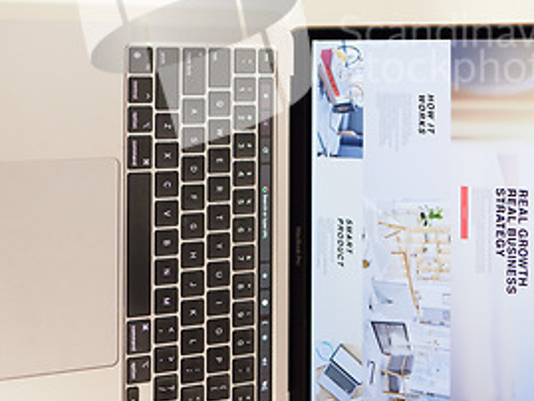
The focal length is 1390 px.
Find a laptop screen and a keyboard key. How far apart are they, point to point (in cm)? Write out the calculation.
Laptop screen: pixel (445, 259), depth ≈ 87.3 cm
Keyboard key: pixel (137, 245), depth ≈ 92.7 cm
Offset in the image plane ≈ 20.0 cm
Depth offset = 92.7 − 87.3 = 5.4 cm
Straight-line distance = √(offset in the image plane² + depth offset²) = √(20.0² + 5.4²) = 20.7 cm
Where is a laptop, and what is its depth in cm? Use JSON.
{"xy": [286, 259], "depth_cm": 95.9}
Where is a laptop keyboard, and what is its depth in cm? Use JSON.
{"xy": [199, 253], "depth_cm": 94.1}
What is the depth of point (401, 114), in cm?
89.8
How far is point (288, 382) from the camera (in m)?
0.94
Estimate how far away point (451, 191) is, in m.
0.88
